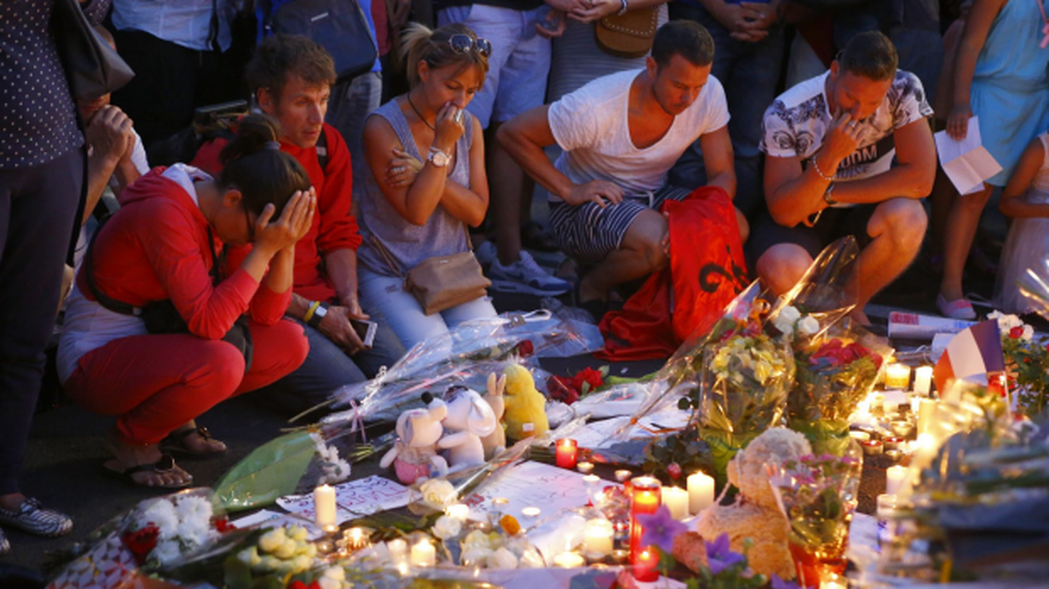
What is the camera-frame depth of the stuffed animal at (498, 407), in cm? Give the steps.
Edge pixels: (493, 372), (493, 457)
Physical size parallel to the image plane ~ 26.8 cm
Apparent size = 457 - 372 = 85 px
Focal length ~ 2110 px
Depth = focal length * physical size / apparent size = 2110 * 26.8 / 85 = 665.3 cm
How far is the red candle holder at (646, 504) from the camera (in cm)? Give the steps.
Edge pixels: (644, 475), (644, 582)
Physical size parallel to the image plane ~ 25.0 cm
Apparent size = 582 - 475 = 107 px
Depth = focal length * physical size / apparent size = 2110 * 25.0 / 107 = 493.0 cm
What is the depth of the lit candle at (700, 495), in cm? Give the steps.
Edge pixels: (698, 471), (698, 514)
Physical size parallel to the image plane ~ 11.6 cm
Apparent size = 514 - 471 = 43 px
Depth = focal length * physical size / apparent size = 2110 * 11.6 / 43 = 569.2 cm
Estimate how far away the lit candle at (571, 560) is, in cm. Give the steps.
Edge pixels: (553, 561), (585, 561)
Physical size parallel to the image plane ~ 7.4 cm
Apparent size = 585 - 553 = 32 px
Depth = focal length * physical size / apparent size = 2110 * 7.4 / 32 = 487.9 cm
